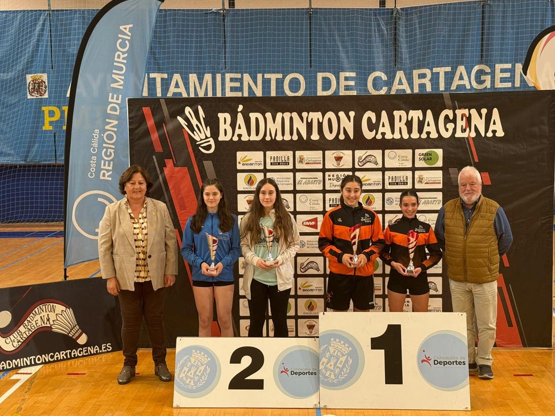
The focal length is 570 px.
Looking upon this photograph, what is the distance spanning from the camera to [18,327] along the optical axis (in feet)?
16.8

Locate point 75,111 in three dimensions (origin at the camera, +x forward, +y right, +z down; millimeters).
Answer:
(5757, -2059, -980)

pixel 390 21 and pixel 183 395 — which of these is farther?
pixel 390 21

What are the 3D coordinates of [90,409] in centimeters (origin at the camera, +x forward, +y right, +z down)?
(424, -140, 151)

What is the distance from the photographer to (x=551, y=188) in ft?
17.7

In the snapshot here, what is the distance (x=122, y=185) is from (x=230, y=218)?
93 centimetres

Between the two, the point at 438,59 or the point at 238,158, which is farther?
the point at 438,59

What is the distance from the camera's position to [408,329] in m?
4.34

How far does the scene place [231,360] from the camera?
4361mm

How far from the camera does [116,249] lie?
15.2 ft

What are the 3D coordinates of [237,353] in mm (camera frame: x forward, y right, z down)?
(4373, -306, 1120)

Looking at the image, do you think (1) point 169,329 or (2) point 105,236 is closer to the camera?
(2) point 105,236

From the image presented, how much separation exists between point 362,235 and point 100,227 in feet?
7.24

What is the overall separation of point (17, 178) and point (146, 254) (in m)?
9.96

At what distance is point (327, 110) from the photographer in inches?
214

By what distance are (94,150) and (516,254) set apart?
4285 millimetres

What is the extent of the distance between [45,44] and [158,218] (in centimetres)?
972

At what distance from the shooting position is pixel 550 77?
8.19 m

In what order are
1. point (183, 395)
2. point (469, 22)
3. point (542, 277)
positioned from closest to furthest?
1. point (183, 395)
2. point (542, 277)
3. point (469, 22)

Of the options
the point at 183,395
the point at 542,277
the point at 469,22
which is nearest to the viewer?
the point at 183,395

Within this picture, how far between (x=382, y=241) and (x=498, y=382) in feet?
4.89

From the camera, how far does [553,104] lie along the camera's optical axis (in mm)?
5359

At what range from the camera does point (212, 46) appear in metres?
12.3
